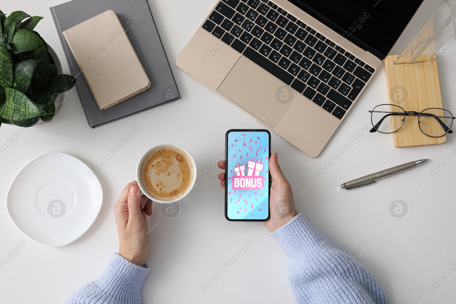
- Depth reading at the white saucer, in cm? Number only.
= 58.1
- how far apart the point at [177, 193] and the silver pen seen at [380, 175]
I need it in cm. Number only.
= 33.4
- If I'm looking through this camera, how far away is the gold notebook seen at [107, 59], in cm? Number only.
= 57.6
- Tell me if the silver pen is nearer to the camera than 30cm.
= no
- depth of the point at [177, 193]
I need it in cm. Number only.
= 54.4
